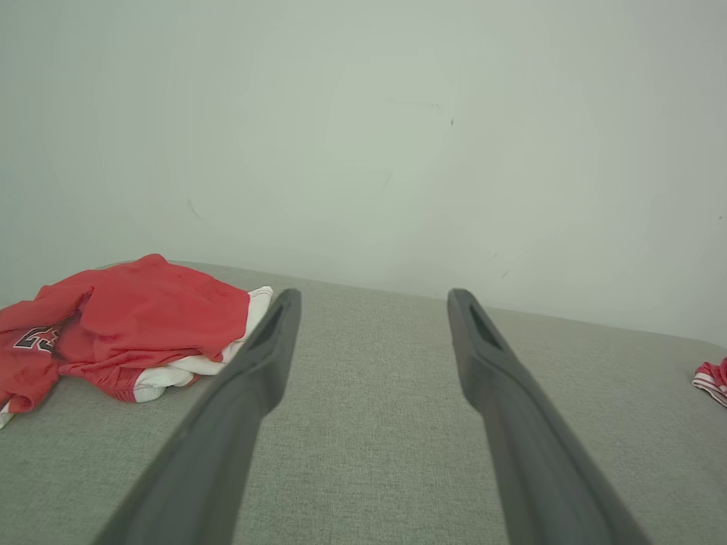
distant one of the point at [666, 163], the point at [150, 330]: the point at [666, 163]
depth to the point at [382, 188]: 0.60 m
the point at [540, 269] depth estimate: 0.68 m
depth at the point at [396, 360]: 0.37 m
the point at [42, 79] depth value: 0.52 m
depth reading for the point at [386, 425]: 0.30 m
